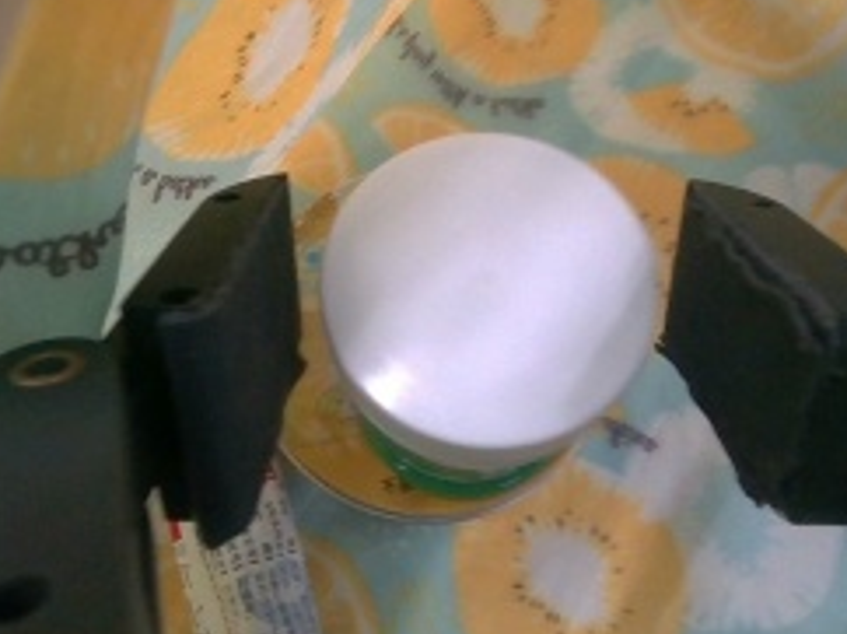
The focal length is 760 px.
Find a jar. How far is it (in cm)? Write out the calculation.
Pixel: (477, 309)
Endpoints: (364, 177), (599, 413)
Span in the image = sqrt((599 - 364)^2 + (413 - 177)^2) = 333 px
Physical span: about 3.7 cm
Depth = focal length * physical span / span in the image = 760 * 3.7 / 333 = 8.4 cm
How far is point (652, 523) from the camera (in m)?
0.156
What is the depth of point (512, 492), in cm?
13.9
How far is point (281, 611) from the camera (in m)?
0.131
